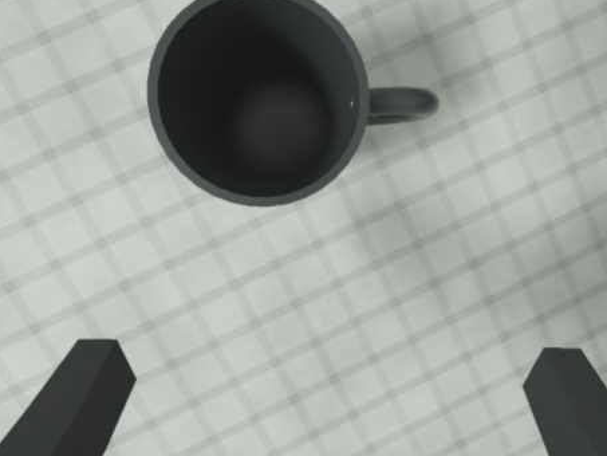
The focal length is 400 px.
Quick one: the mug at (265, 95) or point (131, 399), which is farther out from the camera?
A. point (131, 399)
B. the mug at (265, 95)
A
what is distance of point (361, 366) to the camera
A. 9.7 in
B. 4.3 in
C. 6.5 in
A
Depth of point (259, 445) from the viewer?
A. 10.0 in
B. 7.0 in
A
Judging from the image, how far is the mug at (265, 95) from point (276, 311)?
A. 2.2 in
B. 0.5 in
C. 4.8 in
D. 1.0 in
C
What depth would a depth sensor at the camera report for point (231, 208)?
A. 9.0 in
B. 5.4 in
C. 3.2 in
A
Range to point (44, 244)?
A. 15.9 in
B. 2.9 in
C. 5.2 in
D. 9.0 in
D
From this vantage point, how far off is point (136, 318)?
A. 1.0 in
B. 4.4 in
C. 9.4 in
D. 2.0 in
C
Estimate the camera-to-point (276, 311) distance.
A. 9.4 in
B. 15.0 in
A
